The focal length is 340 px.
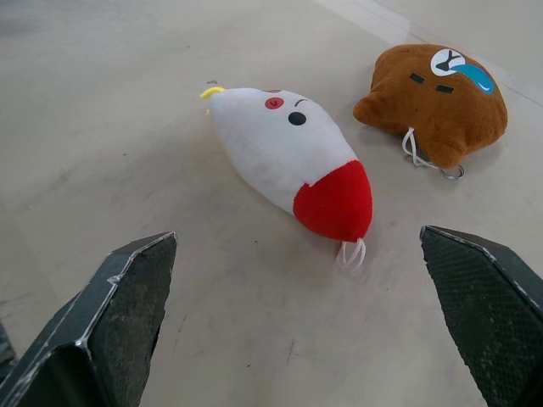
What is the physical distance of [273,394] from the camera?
139 mm

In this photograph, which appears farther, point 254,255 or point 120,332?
point 254,255

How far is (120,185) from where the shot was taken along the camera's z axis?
19.9cm

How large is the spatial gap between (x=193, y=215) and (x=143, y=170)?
4.8 cm

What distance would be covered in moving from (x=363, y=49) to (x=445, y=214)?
0.184 m

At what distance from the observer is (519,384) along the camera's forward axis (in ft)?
0.205

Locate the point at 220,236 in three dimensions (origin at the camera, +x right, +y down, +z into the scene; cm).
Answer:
(-2.6, 1.8, 18.2)

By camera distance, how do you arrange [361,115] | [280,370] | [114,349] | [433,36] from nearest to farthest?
[114,349]
[280,370]
[361,115]
[433,36]

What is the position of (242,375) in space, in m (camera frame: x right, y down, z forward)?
(-0.011, 0.074, 0.142)

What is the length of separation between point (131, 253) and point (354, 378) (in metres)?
0.115

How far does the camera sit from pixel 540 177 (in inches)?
8.60

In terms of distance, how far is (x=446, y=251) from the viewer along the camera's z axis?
0.089 metres

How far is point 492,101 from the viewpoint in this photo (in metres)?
0.207

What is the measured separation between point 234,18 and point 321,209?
0.245 m

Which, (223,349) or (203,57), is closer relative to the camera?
(223,349)

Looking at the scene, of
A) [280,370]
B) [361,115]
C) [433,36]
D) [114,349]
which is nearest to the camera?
[114,349]

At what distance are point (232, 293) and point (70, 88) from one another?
0.656 ft

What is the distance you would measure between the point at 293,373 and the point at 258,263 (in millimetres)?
55

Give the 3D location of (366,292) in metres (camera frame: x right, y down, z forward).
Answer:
(0.050, 0.045, 0.168)

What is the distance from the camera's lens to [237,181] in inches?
8.08

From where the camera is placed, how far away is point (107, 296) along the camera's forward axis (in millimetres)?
64

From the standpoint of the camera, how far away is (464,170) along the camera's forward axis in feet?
0.716

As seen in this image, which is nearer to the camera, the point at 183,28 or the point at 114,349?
the point at 114,349
